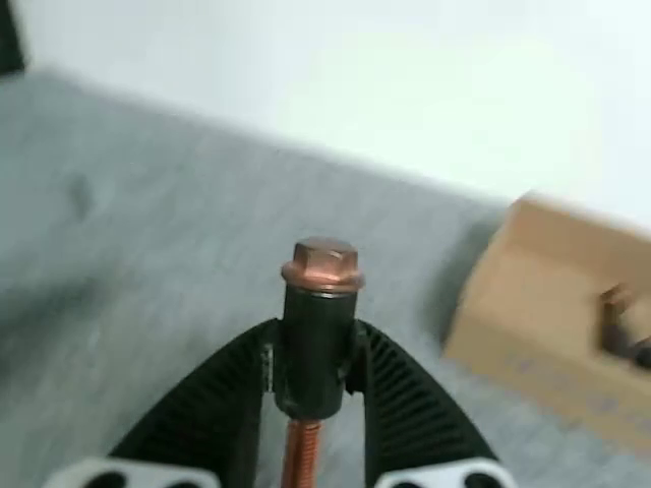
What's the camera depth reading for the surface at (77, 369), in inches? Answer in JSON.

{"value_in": 10.6}

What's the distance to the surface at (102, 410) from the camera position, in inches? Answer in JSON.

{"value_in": 9.8}

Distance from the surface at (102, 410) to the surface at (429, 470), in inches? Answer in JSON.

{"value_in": 9.0}

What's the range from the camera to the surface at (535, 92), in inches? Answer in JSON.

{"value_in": 15.9}

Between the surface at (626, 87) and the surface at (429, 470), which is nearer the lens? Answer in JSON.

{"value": "surface at (429, 470)"}

